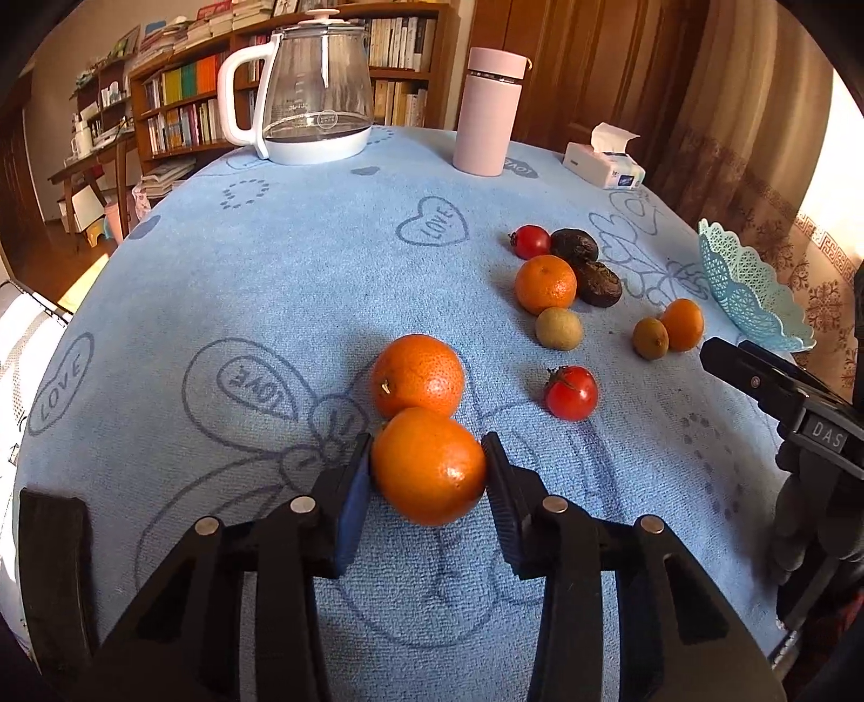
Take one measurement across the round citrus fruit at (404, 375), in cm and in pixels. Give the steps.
Real size: about 3.8 cm
Endpoints: (370, 376), (463, 374)
Size in pixels = sqrt((463 - 370)^2 + (376 - 374)^2) = 93 px
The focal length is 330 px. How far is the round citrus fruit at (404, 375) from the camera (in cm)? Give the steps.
Distance = focal length * real size / size in pixels = 330 * 3.8 / 93 = 13.5 cm
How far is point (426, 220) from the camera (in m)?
0.262
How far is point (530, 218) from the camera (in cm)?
29.4
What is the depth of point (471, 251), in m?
0.243
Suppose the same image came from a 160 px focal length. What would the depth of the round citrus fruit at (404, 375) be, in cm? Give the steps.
Distance = focal length * real size / size in pixels = 160 * 3.8 / 93 = 6.5 cm
